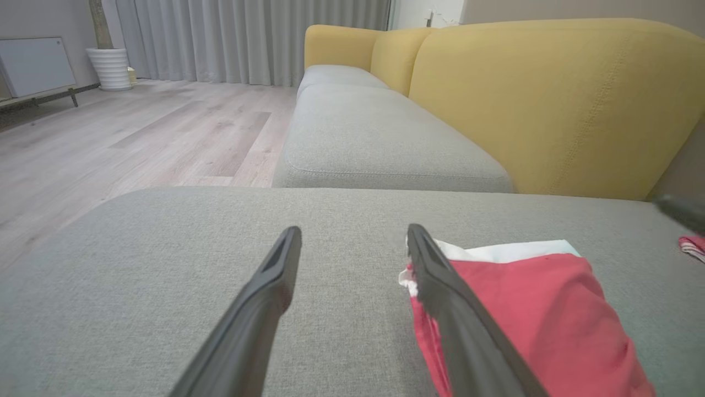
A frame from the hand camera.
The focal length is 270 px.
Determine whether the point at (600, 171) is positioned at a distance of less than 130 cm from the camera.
yep

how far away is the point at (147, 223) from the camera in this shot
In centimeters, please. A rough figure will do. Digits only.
31

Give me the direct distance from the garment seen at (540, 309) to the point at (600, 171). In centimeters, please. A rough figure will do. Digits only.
58

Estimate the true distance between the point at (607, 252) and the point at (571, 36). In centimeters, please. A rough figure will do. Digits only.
53

